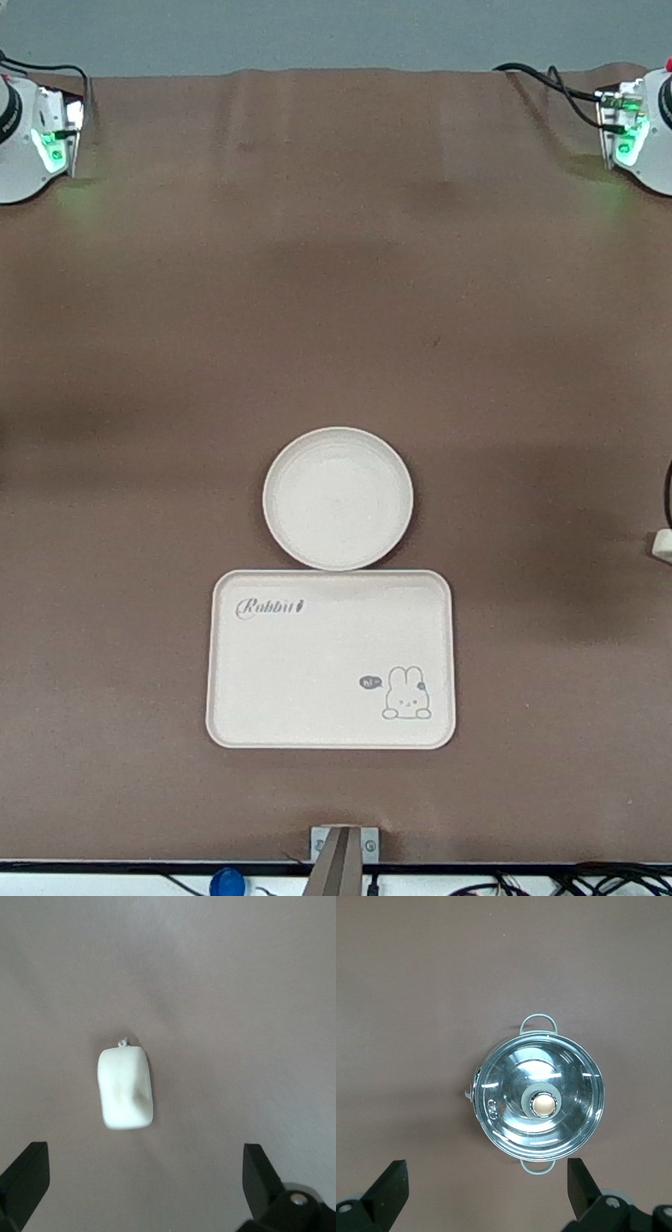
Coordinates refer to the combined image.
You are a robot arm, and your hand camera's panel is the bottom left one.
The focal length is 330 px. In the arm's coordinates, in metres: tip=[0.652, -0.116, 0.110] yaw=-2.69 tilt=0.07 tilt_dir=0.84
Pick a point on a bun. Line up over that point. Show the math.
Bun: at (125, 1088)
Going straight down, the gripper lands at: (163, 1095)
Offset right in the image ≈ -0.024 m
Offset up in the image ≈ 0.016 m
Image right, in the arm's axes = (cos(yaw), sin(yaw)) = (cos(-2.69), sin(-2.69)) = (-0.900, -0.436)
Image up, in the arm's axes = (-sin(yaw), cos(yaw)) = (0.436, -0.900)
Move = offset right × image right + offset up × image up = -0.024 × (-0.900, -0.436) + 0.016 × (0.436, -0.900) = (0.029, -0.004) m
Goal = tip + move = (0.652, -0.116) + (0.029, -0.004) = (0.681, -0.120) m
Length of the move = √(0.029² + (-0.004)²) = 0.029 m
Lined up before moving (within 0.02 m)? 0.029 ≥ 0.02, so no
